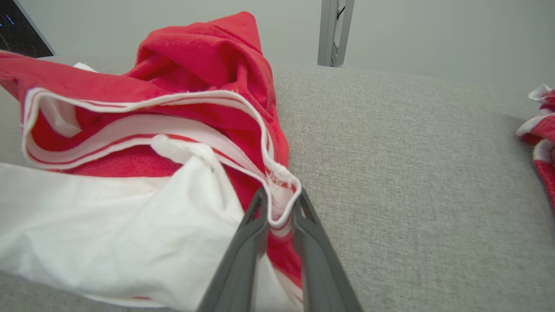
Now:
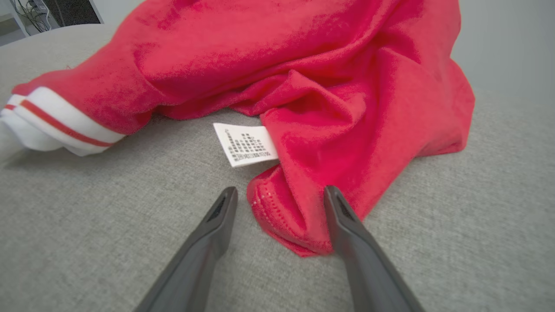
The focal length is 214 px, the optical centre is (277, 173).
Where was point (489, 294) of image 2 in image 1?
[329, 205]
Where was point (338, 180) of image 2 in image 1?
hidden
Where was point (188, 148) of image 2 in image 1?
hidden
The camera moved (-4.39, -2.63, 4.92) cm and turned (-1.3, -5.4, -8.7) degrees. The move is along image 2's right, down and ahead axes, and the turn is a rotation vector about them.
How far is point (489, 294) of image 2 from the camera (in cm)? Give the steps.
Same point in image 1: (329, 205)
Lens distortion: too large to triangulate
Depth by eye: about 8.2 cm
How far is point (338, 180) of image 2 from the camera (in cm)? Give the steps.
Same point in image 1: hidden, so can't triangulate
Depth by eye: about 11.4 cm
